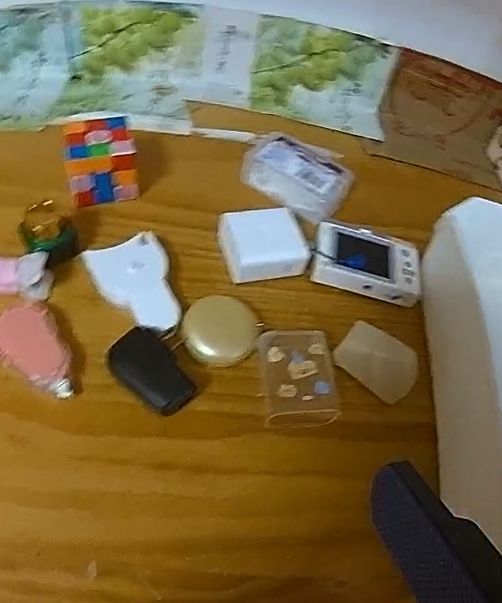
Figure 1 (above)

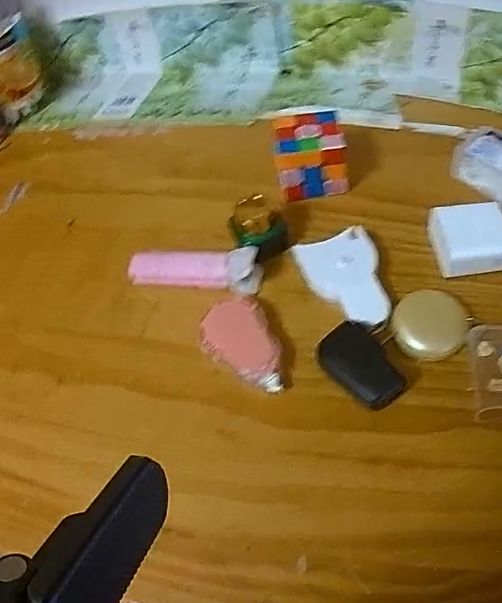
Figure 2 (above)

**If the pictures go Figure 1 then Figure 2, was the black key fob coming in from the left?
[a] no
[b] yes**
b

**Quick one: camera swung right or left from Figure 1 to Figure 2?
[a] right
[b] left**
b

